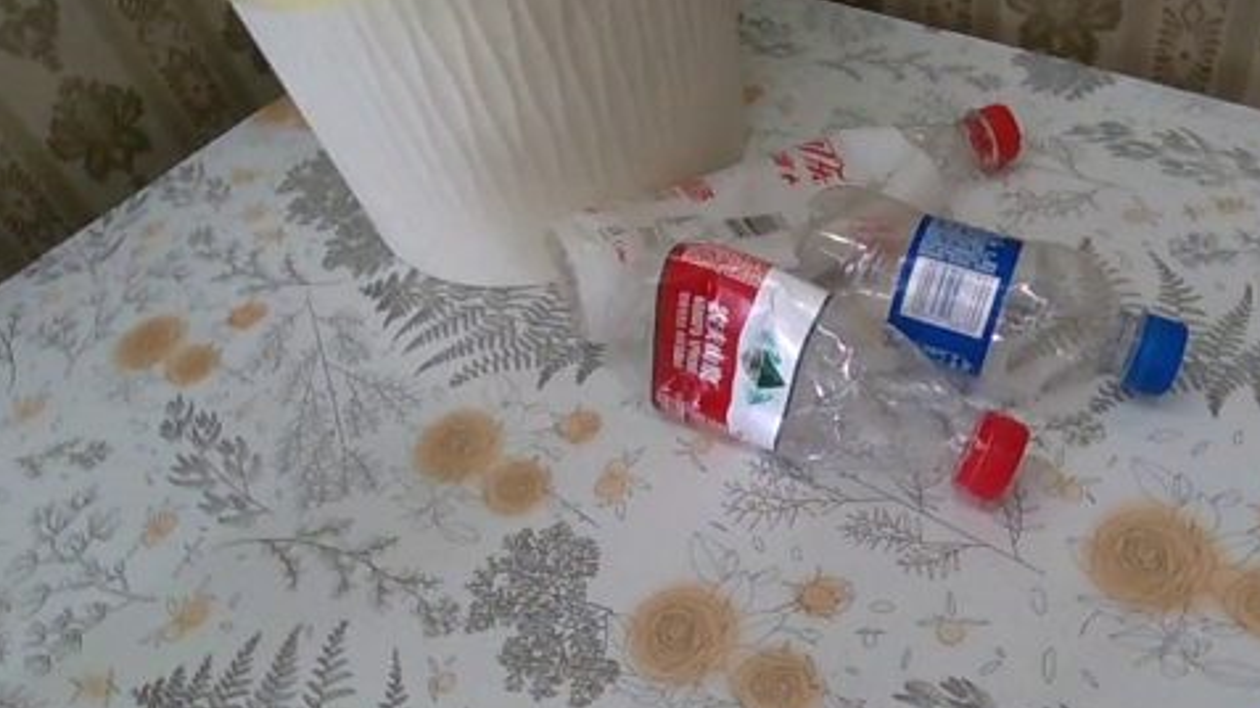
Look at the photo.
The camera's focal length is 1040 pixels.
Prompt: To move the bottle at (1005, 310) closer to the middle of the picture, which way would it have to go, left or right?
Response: left

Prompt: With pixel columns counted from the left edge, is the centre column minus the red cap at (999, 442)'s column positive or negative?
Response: negative

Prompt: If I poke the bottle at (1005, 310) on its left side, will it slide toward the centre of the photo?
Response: no

